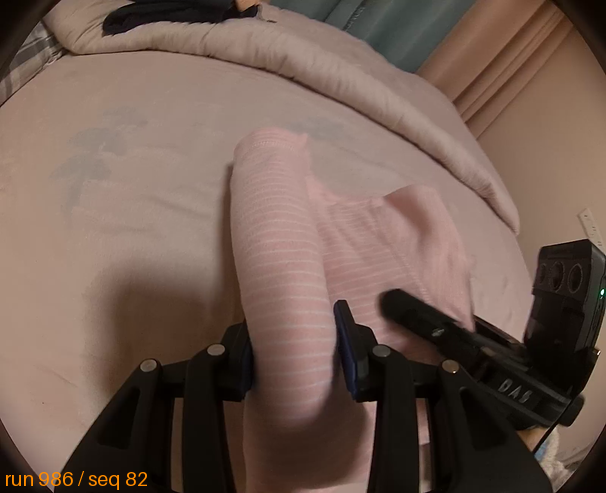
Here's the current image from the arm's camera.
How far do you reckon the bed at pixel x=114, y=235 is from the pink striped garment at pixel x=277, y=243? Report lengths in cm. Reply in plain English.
As the crow flies, the bed at pixel x=114, y=235 to the pink striped garment at pixel x=277, y=243 is 11.9cm.
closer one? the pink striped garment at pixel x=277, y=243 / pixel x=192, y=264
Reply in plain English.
Measured from the camera, the closer of the pink striped garment at pixel x=277, y=243 and pixel x=192, y=264 is the pink striped garment at pixel x=277, y=243.
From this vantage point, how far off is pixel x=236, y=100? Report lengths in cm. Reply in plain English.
The range from the camera to pixel x=236, y=100 is 24.8cm.
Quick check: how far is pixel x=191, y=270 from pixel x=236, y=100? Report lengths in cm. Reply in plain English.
Pixel x=191, y=270 and pixel x=236, y=100 are 23.5cm apart.
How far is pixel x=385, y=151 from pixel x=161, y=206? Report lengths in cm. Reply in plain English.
Pixel x=161, y=206 lies at a distance from pixel x=385, y=151 of about 33.8cm.
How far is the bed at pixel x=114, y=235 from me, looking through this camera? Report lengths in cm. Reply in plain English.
The bed at pixel x=114, y=235 appears at a camera distance of 11.9cm.
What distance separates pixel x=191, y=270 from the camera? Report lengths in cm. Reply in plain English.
The range from the camera to pixel x=191, y=270 is 13.5cm.
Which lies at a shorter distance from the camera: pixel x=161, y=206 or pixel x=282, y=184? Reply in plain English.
Of pixel x=161, y=206 and pixel x=282, y=184, the camera is closer to pixel x=282, y=184.
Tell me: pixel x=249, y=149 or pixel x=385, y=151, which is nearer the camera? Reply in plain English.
Of pixel x=249, y=149 and pixel x=385, y=151, the lower depth value goes to pixel x=249, y=149.
